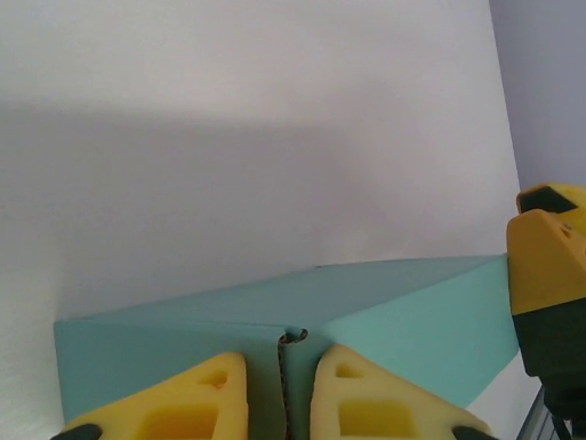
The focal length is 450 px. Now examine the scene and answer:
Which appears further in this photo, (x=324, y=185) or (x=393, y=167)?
(x=393, y=167)

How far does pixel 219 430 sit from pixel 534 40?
2.324 feet

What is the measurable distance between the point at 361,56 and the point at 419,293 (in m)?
0.244

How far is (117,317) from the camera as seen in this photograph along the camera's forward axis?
0.136 metres

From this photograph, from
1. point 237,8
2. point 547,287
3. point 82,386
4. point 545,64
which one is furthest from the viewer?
point 545,64

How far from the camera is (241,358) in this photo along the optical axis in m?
0.088

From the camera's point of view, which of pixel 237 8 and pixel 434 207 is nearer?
pixel 237 8

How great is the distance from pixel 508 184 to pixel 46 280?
569 millimetres

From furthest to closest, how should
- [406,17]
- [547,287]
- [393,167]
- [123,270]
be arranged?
[406,17]
[393,167]
[547,287]
[123,270]

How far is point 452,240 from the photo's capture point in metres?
0.421

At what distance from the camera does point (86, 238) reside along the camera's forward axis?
15.7 centimetres

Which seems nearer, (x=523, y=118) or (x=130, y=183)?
(x=130, y=183)

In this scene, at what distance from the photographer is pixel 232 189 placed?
21.4 cm

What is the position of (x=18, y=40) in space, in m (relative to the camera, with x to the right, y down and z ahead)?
(-0.092, -0.060, 0.144)

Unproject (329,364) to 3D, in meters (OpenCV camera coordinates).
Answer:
(0.007, 0.027, 0.085)

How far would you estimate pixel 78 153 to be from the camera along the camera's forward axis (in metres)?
0.157

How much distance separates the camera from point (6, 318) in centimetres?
13.5

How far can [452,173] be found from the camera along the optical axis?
0.439 meters

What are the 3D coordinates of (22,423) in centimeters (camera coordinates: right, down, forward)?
(-8.4, 6.3, 13.6)

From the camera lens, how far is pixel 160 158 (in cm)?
18.4

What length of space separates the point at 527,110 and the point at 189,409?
2.260ft

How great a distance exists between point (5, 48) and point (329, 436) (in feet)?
0.504

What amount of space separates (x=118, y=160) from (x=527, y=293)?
0.585ft
